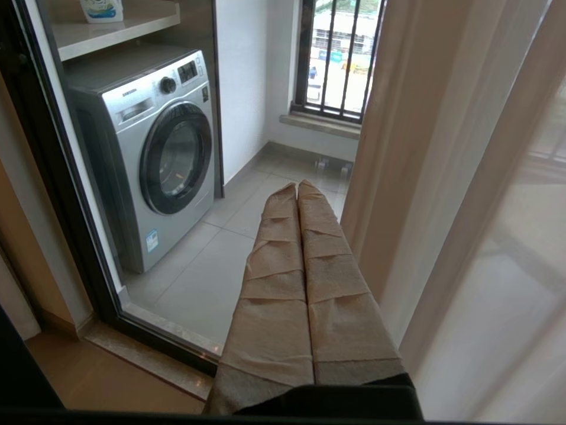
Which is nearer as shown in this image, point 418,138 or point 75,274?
point 418,138

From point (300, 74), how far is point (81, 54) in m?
1.313

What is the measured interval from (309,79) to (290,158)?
0.489m

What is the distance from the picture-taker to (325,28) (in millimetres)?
2095

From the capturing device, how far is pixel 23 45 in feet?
2.680

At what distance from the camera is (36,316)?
140.6 centimetres

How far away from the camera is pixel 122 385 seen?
127.0 centimetres

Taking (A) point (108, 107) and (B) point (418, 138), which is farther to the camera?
(A) point (108, 107)

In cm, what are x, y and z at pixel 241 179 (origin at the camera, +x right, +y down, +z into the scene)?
(-24.9, -19.3, 223.8)

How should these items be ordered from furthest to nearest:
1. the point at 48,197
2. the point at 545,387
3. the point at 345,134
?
the point at 345,134 → the point at 48,197 → the point at 545,387

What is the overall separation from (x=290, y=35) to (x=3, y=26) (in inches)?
60.95

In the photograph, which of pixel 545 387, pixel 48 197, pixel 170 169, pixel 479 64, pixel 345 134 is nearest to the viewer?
pixel 479 64

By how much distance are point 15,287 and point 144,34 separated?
106.4 cm

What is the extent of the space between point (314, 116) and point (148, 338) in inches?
62.20

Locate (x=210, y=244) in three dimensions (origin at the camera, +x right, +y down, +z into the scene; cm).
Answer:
(-35.5, 16.1, 183.5)

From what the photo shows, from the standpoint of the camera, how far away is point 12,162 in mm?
978

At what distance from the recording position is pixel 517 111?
14.97 inches

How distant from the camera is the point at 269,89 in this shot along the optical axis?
2266mm

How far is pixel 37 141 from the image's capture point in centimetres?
98.3

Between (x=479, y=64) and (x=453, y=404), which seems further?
(x=453, y=404)

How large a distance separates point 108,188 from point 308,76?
1.398 metres

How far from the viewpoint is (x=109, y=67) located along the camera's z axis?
132.8cm

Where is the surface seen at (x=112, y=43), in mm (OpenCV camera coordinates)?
(-631, -625, 1373)
